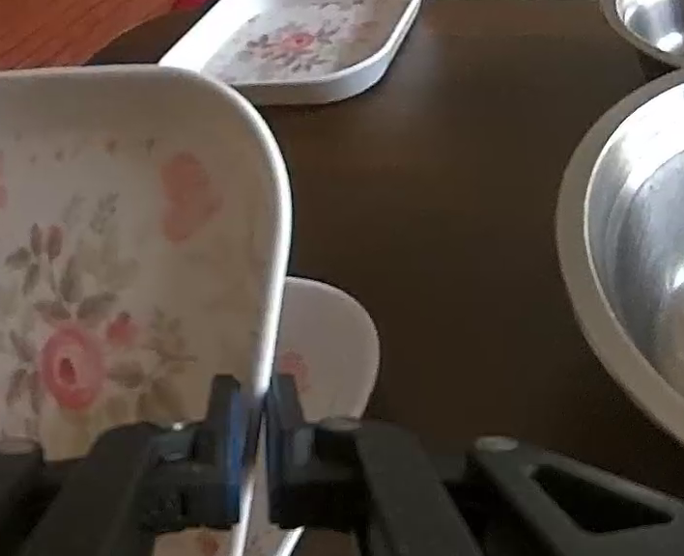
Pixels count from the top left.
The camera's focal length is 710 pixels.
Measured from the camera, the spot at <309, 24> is 44 cm away.
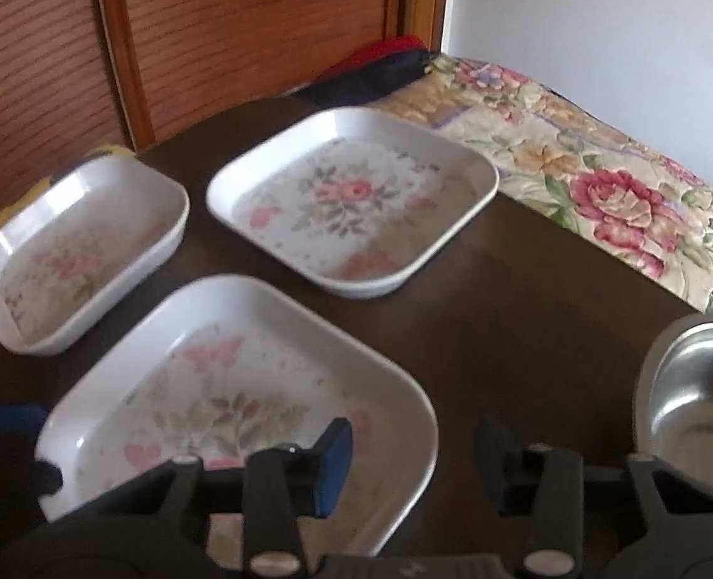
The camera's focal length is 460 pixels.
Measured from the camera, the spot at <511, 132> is 99 cm away.
